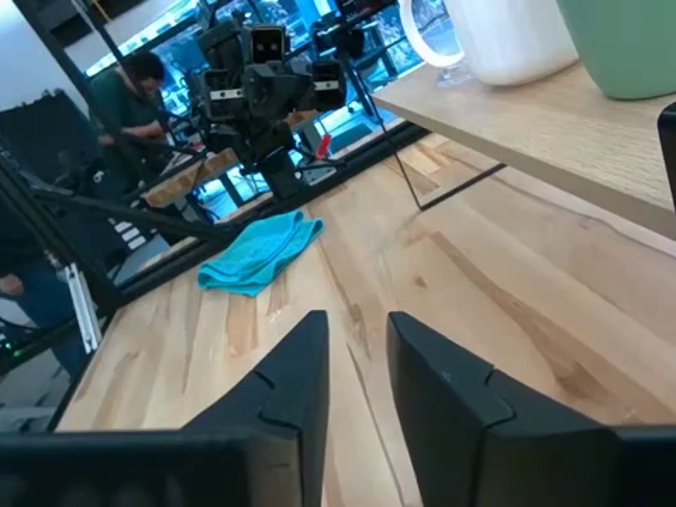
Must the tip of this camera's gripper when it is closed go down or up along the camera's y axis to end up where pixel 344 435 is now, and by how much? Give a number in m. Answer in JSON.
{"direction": "down", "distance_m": 0.109}

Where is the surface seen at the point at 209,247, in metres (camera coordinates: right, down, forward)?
(-0.218, -0.011, 0.770)

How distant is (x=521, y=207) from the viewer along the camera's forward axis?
0.453m

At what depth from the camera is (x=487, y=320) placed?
13.69 inches

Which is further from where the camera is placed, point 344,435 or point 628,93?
point 344,435

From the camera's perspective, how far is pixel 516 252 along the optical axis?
0.398m

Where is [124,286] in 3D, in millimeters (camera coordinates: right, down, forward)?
(-378, 58, 798)

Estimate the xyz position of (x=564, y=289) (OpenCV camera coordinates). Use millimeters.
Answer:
(165, 26, 337)

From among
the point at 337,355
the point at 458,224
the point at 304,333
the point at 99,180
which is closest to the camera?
the point at 304,333

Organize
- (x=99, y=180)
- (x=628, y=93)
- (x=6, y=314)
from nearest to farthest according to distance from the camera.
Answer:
1. (x=628, y=93)
2. (x=6, y=314)
3. (x=99, y=180)

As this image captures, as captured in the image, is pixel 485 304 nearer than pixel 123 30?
Yes

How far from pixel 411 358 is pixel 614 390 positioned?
0.739 feet

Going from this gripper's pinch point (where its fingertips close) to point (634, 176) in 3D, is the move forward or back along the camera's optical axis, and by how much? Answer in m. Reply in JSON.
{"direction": "forward", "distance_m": 0.048}

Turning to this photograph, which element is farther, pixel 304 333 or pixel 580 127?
pixel 580 127

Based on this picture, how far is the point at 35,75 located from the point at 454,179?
12.293 feet

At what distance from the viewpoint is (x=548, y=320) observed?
0.320 meters

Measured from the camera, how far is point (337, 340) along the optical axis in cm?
41.5

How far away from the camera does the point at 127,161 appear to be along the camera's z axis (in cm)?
205.7

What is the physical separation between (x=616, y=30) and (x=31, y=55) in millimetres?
4035

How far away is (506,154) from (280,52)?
0.432 meters

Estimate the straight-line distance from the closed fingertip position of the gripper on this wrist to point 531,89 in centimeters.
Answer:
22.2

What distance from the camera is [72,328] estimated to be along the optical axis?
780 mm

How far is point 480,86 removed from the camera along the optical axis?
318 mm

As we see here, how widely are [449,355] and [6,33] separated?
4.158 meters

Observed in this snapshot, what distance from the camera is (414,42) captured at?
1.090 feet

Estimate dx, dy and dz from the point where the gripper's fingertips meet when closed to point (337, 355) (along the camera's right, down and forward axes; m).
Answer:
(-0.009, 0.070, 0.288)

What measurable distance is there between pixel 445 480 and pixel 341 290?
1.345 feet
